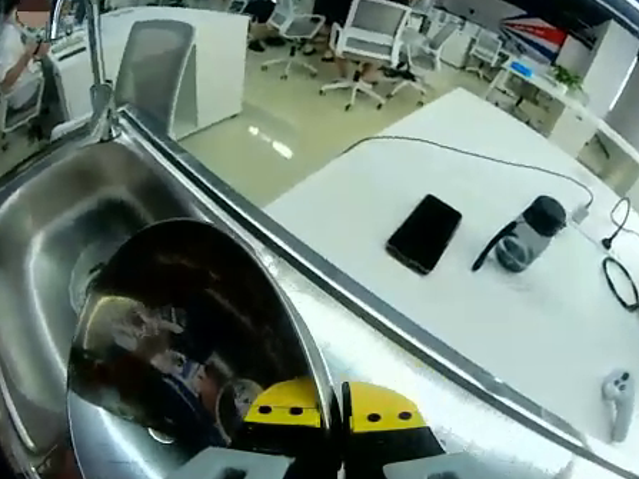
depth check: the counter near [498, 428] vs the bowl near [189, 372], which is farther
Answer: the counter
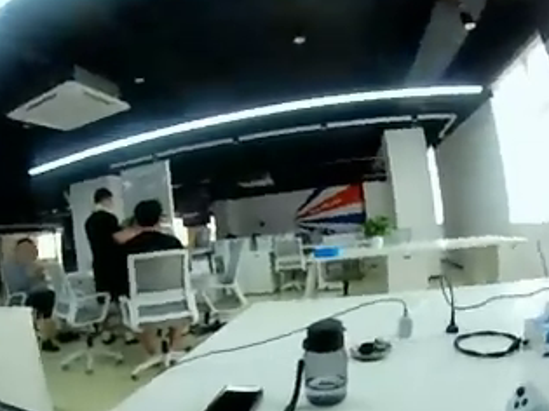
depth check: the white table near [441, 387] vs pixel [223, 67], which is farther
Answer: pixel [223, 67]
